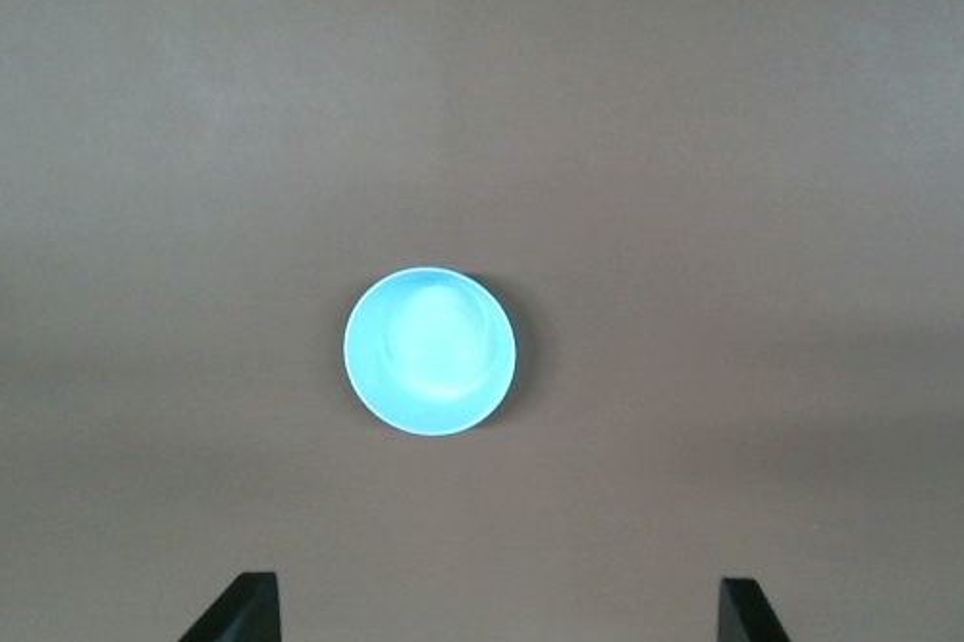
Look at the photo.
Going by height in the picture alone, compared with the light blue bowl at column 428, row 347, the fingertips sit lower.
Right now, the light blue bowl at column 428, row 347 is 408 millimetres from the gripper tips.
